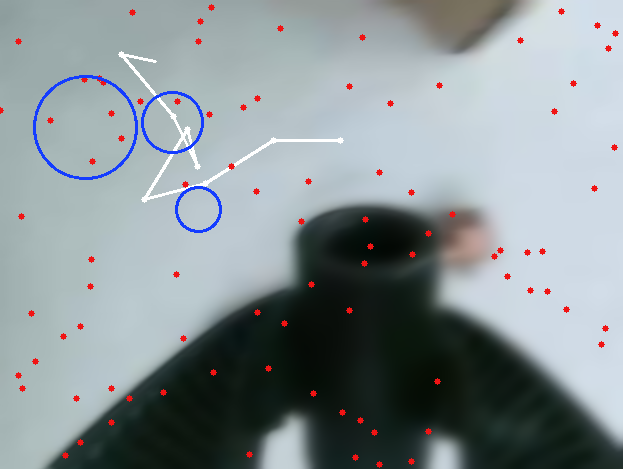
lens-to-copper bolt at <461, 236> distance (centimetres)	21.7
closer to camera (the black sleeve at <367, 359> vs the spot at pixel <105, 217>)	black sleeve at <367, 359>
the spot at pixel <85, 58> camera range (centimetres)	21.8
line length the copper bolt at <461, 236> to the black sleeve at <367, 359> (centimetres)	10.0
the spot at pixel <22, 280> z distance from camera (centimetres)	22.3
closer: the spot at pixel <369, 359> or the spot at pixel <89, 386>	spot at pixel <369, 359>
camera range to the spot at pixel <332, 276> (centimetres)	11.9
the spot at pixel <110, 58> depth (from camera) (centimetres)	21.8
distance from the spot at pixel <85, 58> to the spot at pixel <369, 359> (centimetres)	13.0
